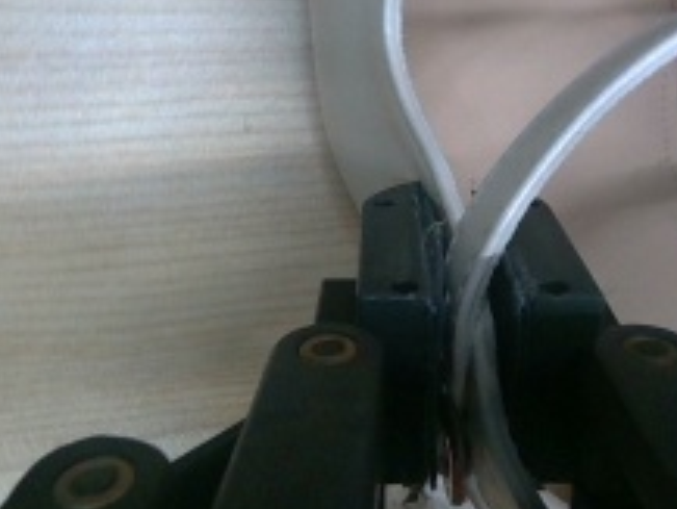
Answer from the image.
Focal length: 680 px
Estimate the distance between the camera and the surface at [154, 92].
Answer: 5.4 inches
camera to the surface at [597, 1] distance pls
Answer: 5.6 inches
Can you tell me which is farther away, the surface at [662, 167] or the surface at [475, 326]?
Answer: the surface at [662, 167]
Check whether the distance from the camera to the surface at [219, 238] is below 9 inches. Yes or no?
Answer: yes
How far away does the surface at [35, 298] sit from the point where this was shot?
Answer: 5.3 inches
